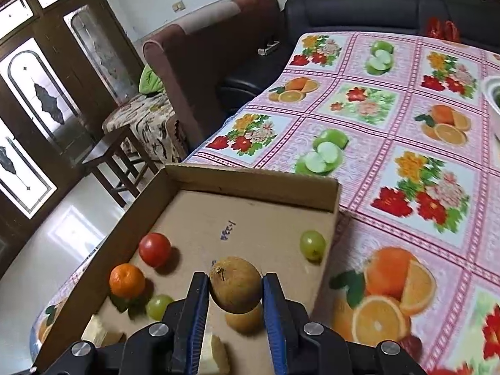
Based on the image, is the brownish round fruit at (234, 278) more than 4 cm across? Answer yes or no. no
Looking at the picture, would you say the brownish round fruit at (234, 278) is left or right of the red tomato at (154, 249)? right
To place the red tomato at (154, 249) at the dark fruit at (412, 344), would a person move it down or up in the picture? down
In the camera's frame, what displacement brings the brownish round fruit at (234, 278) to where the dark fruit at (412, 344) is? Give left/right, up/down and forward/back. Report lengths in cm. right by 11.4; down by 5.5; forward by 0.6
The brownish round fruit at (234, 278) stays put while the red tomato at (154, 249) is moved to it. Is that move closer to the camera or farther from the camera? closer
